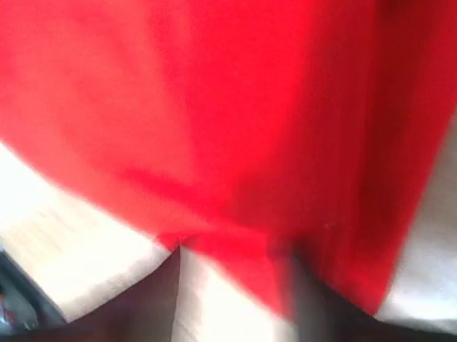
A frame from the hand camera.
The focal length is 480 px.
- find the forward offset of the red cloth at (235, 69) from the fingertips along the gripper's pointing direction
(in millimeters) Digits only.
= 18
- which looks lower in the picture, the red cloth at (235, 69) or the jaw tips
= the jaw tips
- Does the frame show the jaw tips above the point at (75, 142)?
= no
